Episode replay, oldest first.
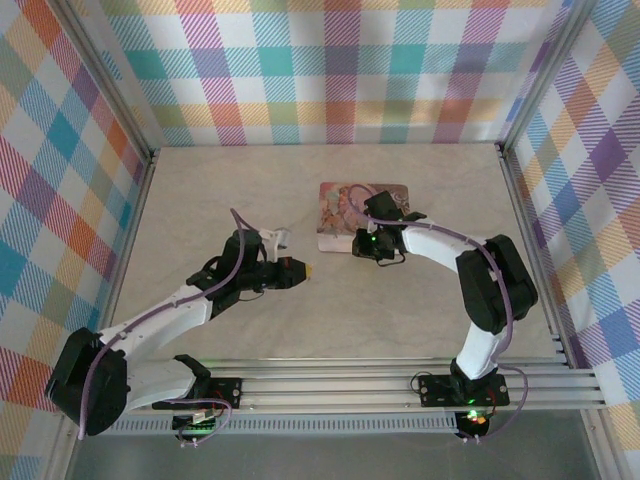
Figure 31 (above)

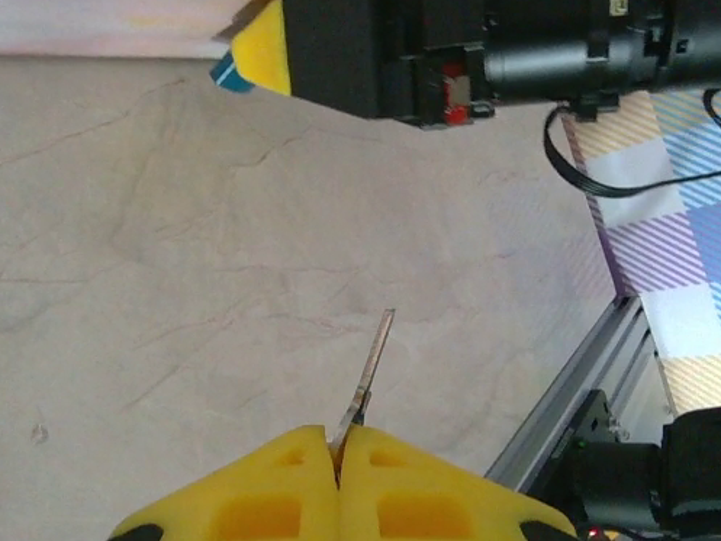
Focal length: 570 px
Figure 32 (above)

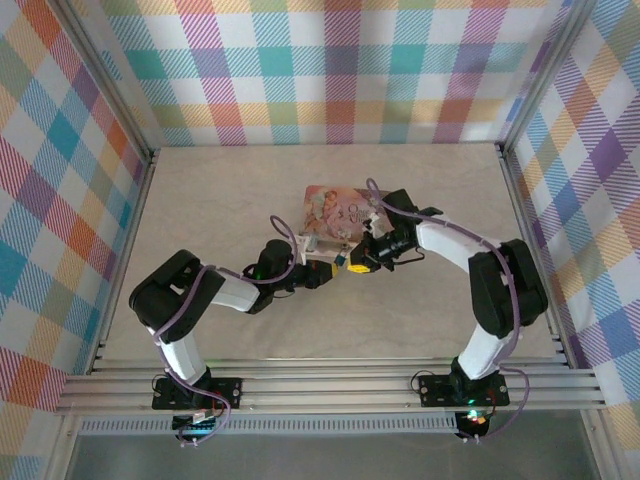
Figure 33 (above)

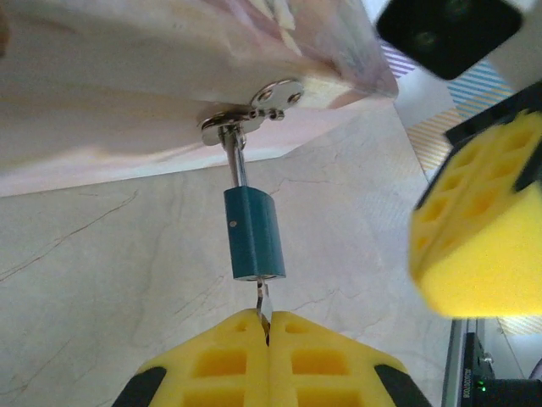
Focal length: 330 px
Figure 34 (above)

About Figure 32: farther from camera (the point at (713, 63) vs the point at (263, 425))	The point at (263, 425)
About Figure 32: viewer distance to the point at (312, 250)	0.302 m
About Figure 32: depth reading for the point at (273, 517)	0.073 m
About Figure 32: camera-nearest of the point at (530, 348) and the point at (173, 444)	The point at (173, 444)
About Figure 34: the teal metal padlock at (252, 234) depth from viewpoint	0.087 m
